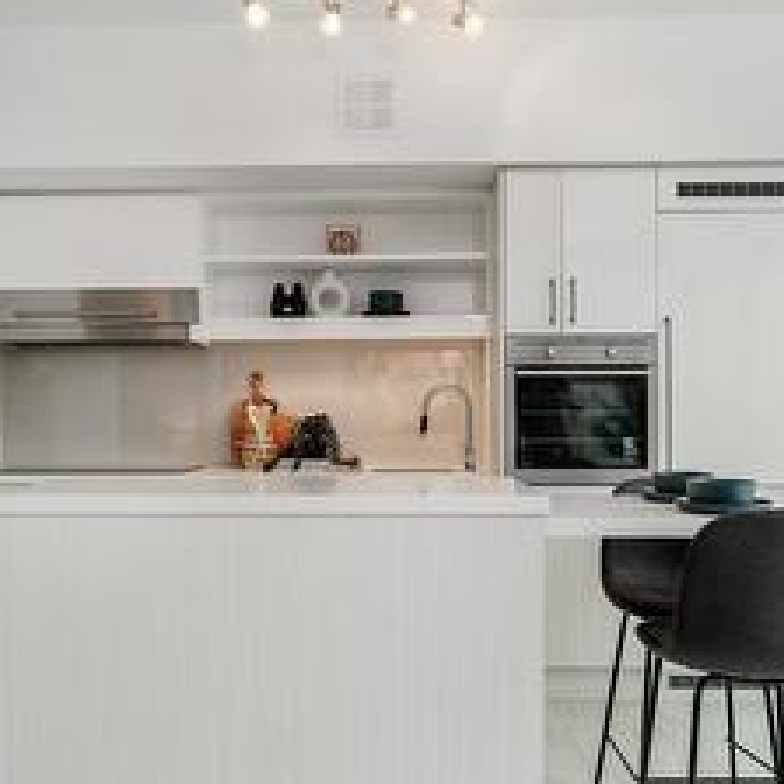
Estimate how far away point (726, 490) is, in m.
2.196
